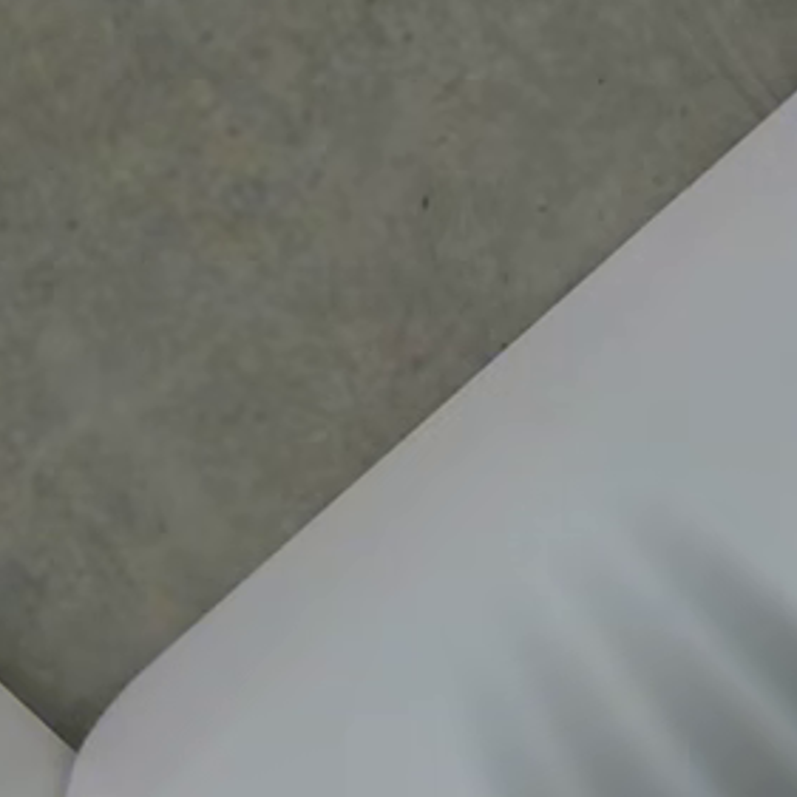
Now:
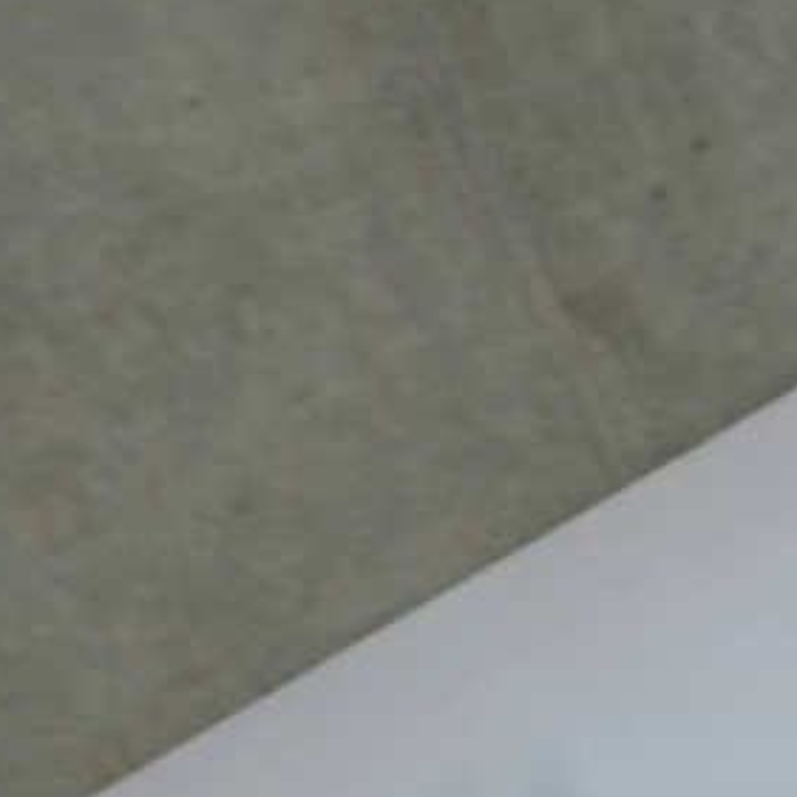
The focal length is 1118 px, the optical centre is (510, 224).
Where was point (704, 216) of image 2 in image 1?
out of view
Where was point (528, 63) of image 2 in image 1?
out of view
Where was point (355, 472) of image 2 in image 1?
[520, 149]
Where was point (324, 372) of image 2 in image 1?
[469, 61]
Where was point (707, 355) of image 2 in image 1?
out of view
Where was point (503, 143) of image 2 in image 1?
out of view
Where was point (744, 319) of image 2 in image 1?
out of view
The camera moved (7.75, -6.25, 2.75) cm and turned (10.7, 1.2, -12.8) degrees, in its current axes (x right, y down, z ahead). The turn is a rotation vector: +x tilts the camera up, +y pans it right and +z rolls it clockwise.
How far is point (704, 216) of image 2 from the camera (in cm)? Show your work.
In image 1: out of view, so can't triangulate
Depth by eye ≈ 70.9 cm
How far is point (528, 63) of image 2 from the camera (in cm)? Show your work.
In image 1: out of view, so can't triangulate
Depth by eye ≈ 68.2 cm
